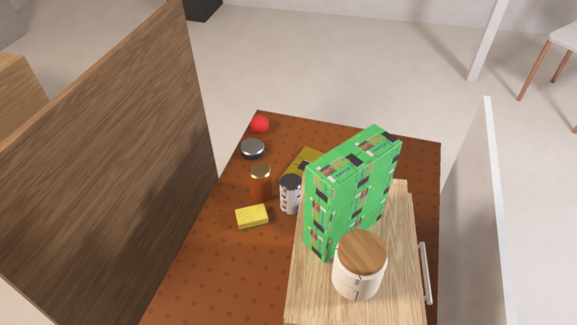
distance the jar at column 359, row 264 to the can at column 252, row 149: 0.79 m
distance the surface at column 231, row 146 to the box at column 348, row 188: 1.72 m
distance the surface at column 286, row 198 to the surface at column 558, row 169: 1.79 m
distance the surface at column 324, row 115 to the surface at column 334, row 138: 1.06 m
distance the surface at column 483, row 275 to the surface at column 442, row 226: 0.53 m
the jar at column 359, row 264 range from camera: 0.59 m
